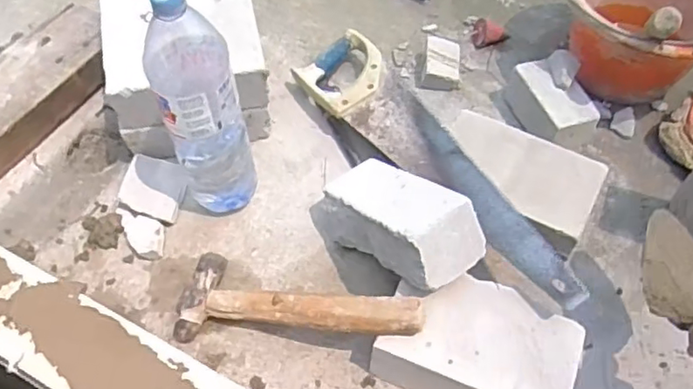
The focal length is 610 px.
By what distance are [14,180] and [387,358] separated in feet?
1.877

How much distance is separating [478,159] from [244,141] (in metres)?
0.294

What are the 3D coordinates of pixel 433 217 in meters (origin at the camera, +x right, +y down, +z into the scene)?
(0.086, 0.023, 0.610)

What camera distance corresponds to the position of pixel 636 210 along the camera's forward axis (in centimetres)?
80.2

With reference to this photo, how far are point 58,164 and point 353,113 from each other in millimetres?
429

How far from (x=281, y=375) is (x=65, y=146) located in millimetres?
478

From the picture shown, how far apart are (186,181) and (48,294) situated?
1.017ft

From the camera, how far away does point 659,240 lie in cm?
65.1

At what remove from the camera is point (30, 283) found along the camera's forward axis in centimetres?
53.7

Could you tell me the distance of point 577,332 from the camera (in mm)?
653

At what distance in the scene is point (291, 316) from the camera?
670 millimetres

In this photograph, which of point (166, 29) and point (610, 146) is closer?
point (166, 29)

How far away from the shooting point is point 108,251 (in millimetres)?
791

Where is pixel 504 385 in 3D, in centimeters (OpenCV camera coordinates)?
(15.9, 19.3, 61.7)

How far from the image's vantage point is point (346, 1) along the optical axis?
1.047 meters

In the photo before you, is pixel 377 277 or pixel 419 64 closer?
pixel 377 277

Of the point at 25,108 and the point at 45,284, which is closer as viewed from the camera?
the point at 45,284

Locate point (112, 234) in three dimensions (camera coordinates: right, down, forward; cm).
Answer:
(-30.5, 5.2, 79.8)

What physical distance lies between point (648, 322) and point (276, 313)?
1.438 ft

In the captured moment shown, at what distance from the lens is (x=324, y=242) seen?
794 millimetres

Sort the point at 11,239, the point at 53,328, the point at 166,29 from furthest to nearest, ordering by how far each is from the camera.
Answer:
the point at 11,239, the point at 166,29, the point at 53,328

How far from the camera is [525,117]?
35.17 inches

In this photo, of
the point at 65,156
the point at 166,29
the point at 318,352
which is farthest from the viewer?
the point at 65,156
